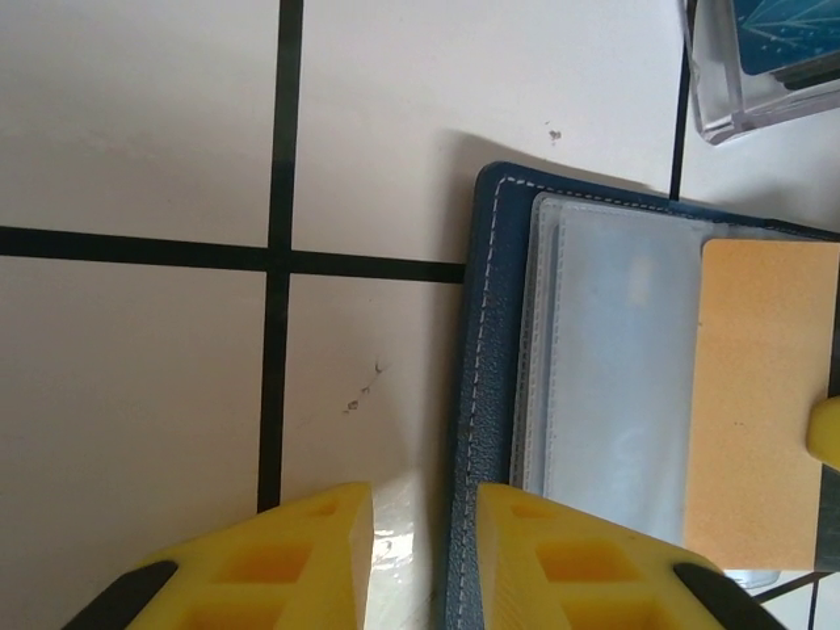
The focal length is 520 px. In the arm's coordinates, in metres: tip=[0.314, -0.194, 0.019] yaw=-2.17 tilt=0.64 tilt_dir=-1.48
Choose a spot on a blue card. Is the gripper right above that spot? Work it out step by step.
Blue card: at (788, 33)
Where the gripper would land: (399, 487)
Offset right in the image: about 0.090 m
Offset up in the image: about 0.098 m
Image right, in the arm's axes = (cos(yaw), sin(yaw)) = (cos(-2.17), sin(-2.17)) = (-0.564, -0.826)
Image up, in the arm's axes = (-sin(yaw), cos(yaw)) = (0.826, -0.564)
Move = offset right * image right + offset up * image up = 0.090 * (-0.564, -0.826) + 0.098 * (0.826, -0.564) = (0.030, -0.130) m
New position = tip + move = (0.314, -0.194) + (0.030, -0.130) = (0.344, -0.324) m
Length of the move = sqrt(0.030^2 + (-0.130)^2) = 0.133 m
Lined up (within 0.02 m)? 0.133 >= 0.02, so no
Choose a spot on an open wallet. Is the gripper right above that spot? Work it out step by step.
Open wallet: at (488, 394)
Where the gripper would land: (399, 487)
Offset right in the image: about 0.016 m
Offset up in the image: about 0.018 m
Image right, in the arm's axes = (cos(yaw), sin(yaw)) = (cos(-2.17), sin(-2.17)) = (-0.564, -0.826)
Image up, in the arm's axes = (-sin(yaw), cos(yaw)) = (0.826, -0.564)
Move = offset right * image right + offset up * image up = 0.016 * (-0.564, -0.826) + 0.018 * (0.826, -0.564) = (0.006, -0.023) m
New position = tip + move = (0.314, -0.194) + (0.006, -0.023) = (0.320, -0.217) m
Length of the move = sqrt(0.006^2 + (-0.023)^2) = 0.024 m
Lined up (within 0.02 m)? 0.024 >= 0.02, so no
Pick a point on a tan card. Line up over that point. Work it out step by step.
Tan card: at (761, 394)
Where the gripper would land: (399, 487)
Offset right in the image: about 0.095 m
Offset up in the image: about 0.012 m
Image right, in the arm's axes = (cos(yaw), sin(yaw)) = (cos(-2.17), sin(-2.17)) = (-0.564, -0.826)
Image up, in the arm's axes = (-sin(yaw), cos(yaw)) = (0.826, -0.564)
Move = offset right * image right + offset up * image up = 0.095 * (-0.564, -0.826) + 0.012 * (0.826, -0.564) = (-0.044, -0.085) m
New position = tip + move = (0.314, -0.194) + (-0.044, -0.085) = (0.270, -0.279) m
Length of the move = sqrt((-0.044)^2 + (-0.085)^2) = 0.096 m
Already lined up (within 0.02 m)? 0.096 >= 0.02, so no
